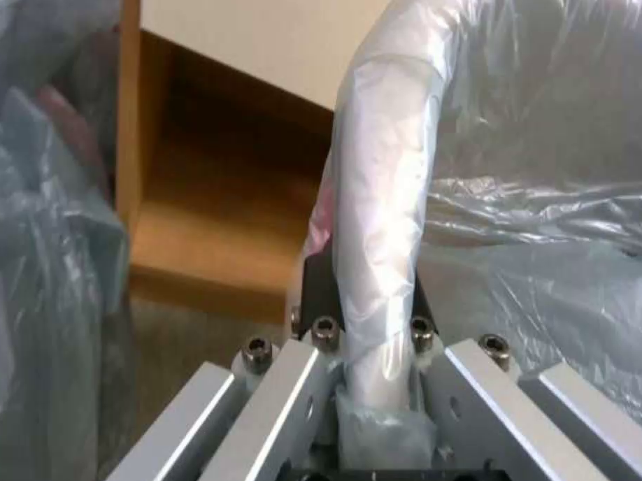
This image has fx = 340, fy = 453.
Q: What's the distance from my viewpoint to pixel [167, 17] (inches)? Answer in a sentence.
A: Pixel [167, 17] is at a depth of 8.4 inches.
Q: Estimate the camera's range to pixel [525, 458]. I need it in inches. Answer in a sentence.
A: The distance from the camera to pixel [525, 458] is 2.5 inches.
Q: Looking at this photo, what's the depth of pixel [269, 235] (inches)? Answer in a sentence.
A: Pixel [269, 235] has a depth from the camera of 18.5 inches.
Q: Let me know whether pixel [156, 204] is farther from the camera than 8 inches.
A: yes
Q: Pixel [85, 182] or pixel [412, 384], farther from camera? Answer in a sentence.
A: Depth comparison of pixel [85, 182] and pixel [412, 384]: the farther is pixel [85, 182].
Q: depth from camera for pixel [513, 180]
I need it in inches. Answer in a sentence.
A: In this image, the depth of pixel [513, 180] is roughly 7.5 inches.
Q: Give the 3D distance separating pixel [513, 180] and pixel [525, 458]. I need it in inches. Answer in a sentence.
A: As the crow flies, pixel [513, 180] to pixel [525, 458] is 6.1 inches.
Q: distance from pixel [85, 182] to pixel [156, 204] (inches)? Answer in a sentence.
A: The distance of pixel [85, 182] from pixel [156, 204] is about 4.2 inches.
